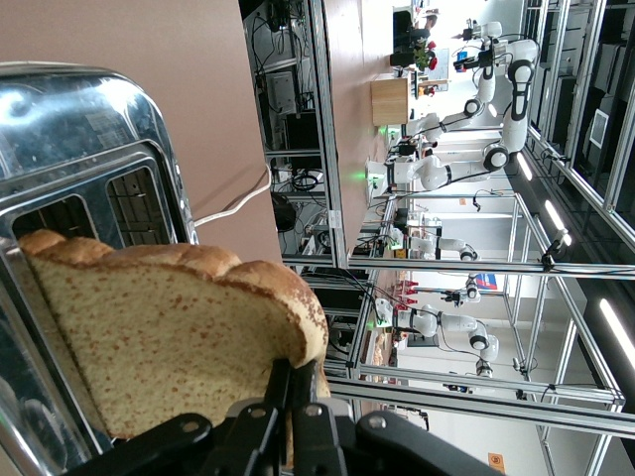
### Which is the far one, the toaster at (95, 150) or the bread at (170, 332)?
the toaster

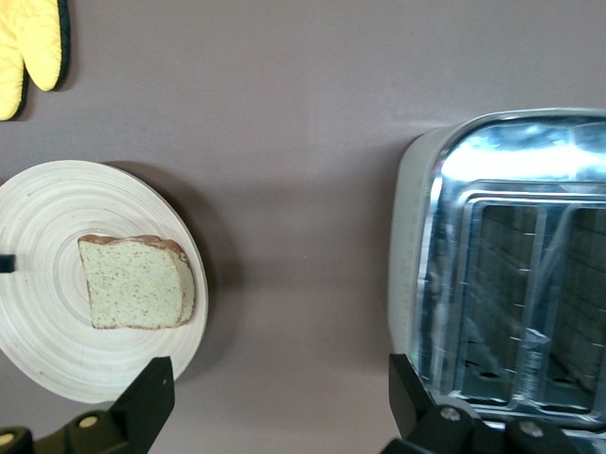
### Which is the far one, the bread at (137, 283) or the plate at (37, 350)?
the plate

